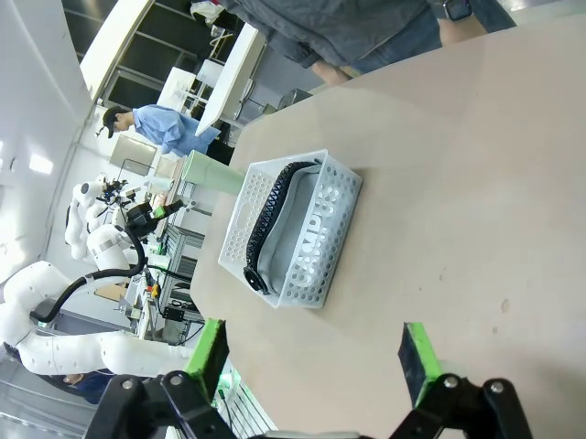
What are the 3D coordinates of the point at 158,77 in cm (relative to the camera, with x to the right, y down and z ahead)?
(-193.5, -230.7, 442.8)

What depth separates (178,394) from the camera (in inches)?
4.07

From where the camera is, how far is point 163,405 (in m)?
0.11

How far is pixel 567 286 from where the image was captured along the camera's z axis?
179 mm

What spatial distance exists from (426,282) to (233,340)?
0.48 m

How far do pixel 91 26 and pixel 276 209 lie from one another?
500.7 cm

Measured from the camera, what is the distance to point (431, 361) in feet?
0.37

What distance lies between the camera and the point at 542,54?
215 mm

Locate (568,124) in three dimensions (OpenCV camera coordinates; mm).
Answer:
(229, -86, 192)

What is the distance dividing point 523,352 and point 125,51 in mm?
5450

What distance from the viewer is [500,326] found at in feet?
0.74

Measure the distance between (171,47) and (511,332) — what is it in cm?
533.4

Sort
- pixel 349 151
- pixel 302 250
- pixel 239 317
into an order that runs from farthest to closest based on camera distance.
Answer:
1. pixel 239 317
2. pixel 349 151
3. pixel 302 250

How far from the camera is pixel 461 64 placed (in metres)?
0.32

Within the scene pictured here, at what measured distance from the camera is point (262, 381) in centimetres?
56.9

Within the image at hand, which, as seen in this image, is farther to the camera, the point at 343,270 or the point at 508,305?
the point at 343,270

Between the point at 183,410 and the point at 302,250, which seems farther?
the point at 302,250

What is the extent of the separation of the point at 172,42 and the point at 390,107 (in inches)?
197.77

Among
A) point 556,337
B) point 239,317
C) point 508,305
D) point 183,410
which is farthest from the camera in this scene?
point 239,317

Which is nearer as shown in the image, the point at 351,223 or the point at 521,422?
the point at 521,422

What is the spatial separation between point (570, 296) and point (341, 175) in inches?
12.08

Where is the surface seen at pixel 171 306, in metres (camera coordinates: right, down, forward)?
(-0.739, 0.490, 2.013)

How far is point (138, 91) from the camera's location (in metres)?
4.41
